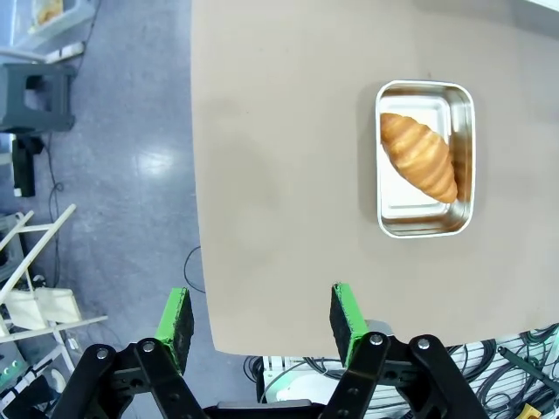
Pixel 302,368 closer than 30 centimetres to the lens? Write 1 for yes and 0 for no.

0

Pixel 491,321 closer than 60 centimetres to the lens? Write 1 for yes and 0 for no.

1

The grey floor at 106,175 closer than 300 centimetres to the lens? Write 1 for yes and 0 for no.

1

Pixel 380,318 closer than 61 centimetres to the lens? Write 1 for yes and 0 for no.

1

Pixel 135,12 closer than 190 centimetres to the lens? Write 1 for yes and 0 for no.

1

